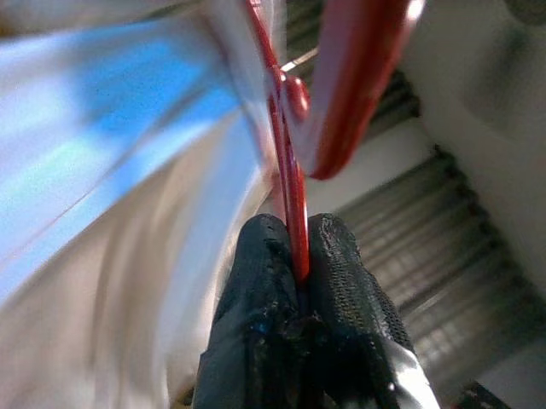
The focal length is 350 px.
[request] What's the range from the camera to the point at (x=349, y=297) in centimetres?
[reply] It's 6.2 cm away.
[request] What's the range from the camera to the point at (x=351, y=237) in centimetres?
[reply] Approximately 8.1 cm.
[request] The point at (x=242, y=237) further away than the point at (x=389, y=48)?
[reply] yes
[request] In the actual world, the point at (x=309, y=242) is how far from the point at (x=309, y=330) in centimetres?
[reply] It comes to 2.2 cm.
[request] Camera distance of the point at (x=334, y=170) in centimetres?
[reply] Close to 6.1 cm.
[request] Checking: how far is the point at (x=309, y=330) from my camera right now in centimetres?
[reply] Roughly 5.9 cm.
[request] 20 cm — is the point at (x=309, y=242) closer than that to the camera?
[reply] yes
